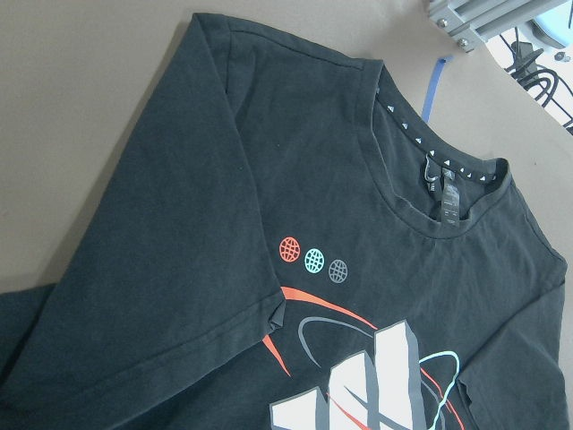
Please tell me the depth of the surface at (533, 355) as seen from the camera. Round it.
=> 42 cm
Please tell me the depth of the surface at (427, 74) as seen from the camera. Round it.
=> 40 cm
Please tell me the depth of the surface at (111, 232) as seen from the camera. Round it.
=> 23 cm
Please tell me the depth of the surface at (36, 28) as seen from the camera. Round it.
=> 23 cm
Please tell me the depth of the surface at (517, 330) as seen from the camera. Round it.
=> 42 cm
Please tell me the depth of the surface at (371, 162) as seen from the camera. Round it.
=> 34 cm
